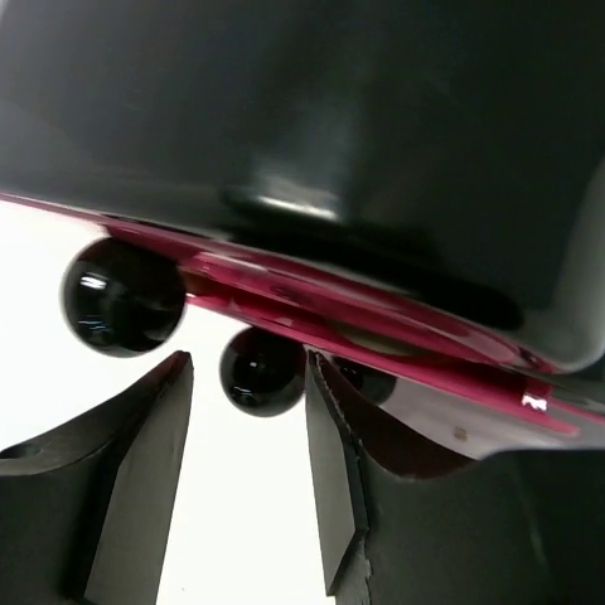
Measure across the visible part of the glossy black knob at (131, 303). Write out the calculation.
Actual size ≈ 2.8 cm
Edges: (64, 279), (178, 321)
Apparent size = √((178 − 64)² + (321 − 279)²) = 121 px
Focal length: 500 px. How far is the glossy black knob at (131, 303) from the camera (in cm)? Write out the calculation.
Distance = focal length × actual size / apparent size = 500 × 2.8 / 121 = 11.6 cm
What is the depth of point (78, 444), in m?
0.081
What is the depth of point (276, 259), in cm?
6.3
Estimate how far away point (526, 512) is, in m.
0.033
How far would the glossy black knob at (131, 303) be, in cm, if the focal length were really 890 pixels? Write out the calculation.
Distance = focal length × actual size / apparent size = 890 × 2.8 / 121 = 20.6 cm
